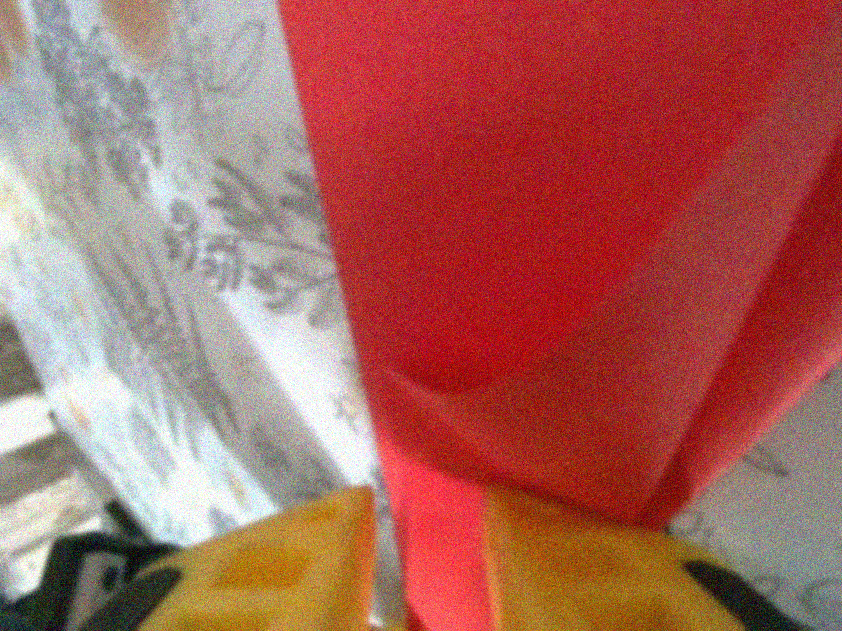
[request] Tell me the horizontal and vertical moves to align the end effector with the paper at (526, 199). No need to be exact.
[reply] right 12 mm / up 57 mm
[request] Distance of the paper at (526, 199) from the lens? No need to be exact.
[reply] about 65 mm
